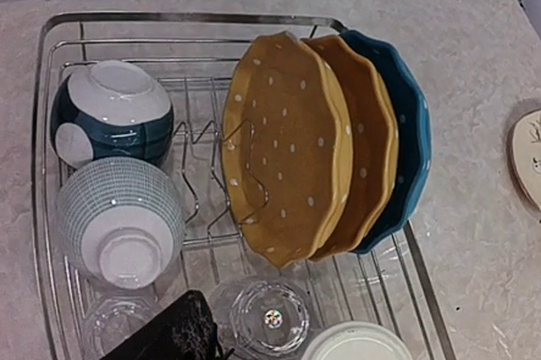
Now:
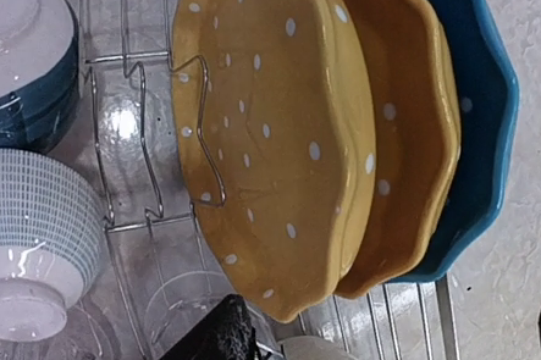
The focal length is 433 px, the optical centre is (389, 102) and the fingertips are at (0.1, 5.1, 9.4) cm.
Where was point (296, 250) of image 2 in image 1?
[313, 212]
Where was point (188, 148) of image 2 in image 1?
[235, 193]
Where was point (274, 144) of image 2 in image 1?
[296, 154]
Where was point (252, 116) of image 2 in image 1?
[282, 145]
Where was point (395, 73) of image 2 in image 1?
[360, 105]
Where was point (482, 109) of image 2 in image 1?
[407, 114]
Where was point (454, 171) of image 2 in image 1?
[398, 153]
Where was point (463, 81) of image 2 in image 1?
[397, 106]
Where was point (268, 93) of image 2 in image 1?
[292, 126]
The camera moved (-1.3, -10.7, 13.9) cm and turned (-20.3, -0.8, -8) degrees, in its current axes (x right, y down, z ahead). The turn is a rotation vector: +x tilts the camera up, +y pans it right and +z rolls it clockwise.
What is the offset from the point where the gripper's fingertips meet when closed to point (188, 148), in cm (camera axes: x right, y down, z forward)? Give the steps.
In image 1: (235, 193)
Lens distortion: significant, but it mostly cancels in the depth
With the camera's turn undone = (235, 193) rotated by (20.3, 0.8, 8) degrees = (242, 16)
Parallax in y = 16 − 148 = -132 px
Pixels from centre = 16 − 102 = -86 px
Depth = (focal length × move down − pixels from centre × move ahead) ÷ parallax = (433 × (-10.7) − (-86) × 13.9) ÷ (-132) = (-4633.1 − (-1195.4)) ÷ (-132) = -3437.7 ÷ (-132) = 26.0 cm
Right of the camera ≈ -13.1 cm
Down from the camera ≈ 3.0 cm
Offset = (right, down, depth) − fingertips = (-13.1, 3.0, 26.0) − (0.1, 5.1, 9.4) = (-13.2, -2.1, 16.6) cm
Between the fingers? no
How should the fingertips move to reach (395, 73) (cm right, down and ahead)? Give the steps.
In image 1: (360, 105)
Lens distortion: small
With the camera's turn undone = (360, 105) rotated by (20.3, 0.8, 8) degrees = (376, -58)
Parallax in y = -58 − 73 = -131 px
Pixels from centre = -58 − 102 = -160 px
Depth = (focal length × move down − pixels from centre × move ahead) ÷ parallax = (433 × (-10.7) − (-160) × 13.9) ÷ (-131) = (-4633.1 − (-2224)) ÷ (-131) = -2409.1 ÷ (-131) = 18.4 cm
Right of the camera = (x − centre x) × depth ÷ focal length = (395 − 389) × 18.4 ÷ 433 = 0.3 cm
Down from the camera = (y − centre y) × depth ÷ focal length = (73 − 102) × 18.4 ÷ 433 = -1.2 cm
Offset = (right, down, depth) − fingertips = (0.3, -1.2, 18.4) − (0.1, 5.1, 9.4) = (0.2, -6.3, 9.0) cm
Between the fingers? no
